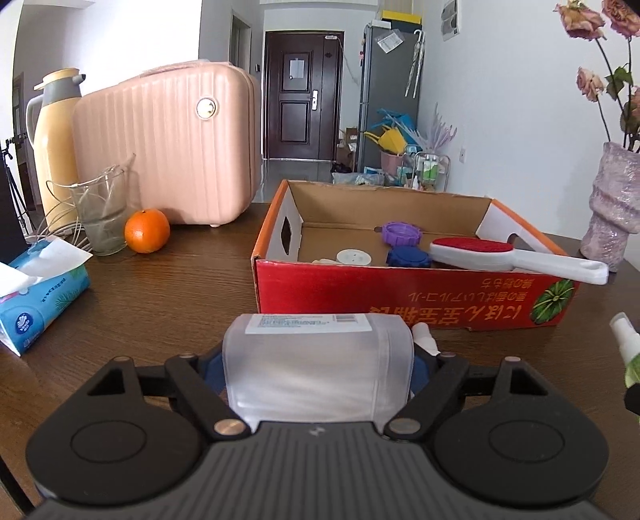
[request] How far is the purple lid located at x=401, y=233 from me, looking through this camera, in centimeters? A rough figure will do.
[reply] 38
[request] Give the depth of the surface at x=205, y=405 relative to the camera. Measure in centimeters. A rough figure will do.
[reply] 7
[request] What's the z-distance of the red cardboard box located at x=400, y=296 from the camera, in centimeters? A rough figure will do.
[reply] 22
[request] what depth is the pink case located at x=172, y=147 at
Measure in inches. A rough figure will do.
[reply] 13
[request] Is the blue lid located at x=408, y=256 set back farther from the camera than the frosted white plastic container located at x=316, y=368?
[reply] Yes.
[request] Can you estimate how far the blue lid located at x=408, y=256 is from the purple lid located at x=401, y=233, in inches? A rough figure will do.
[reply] 2
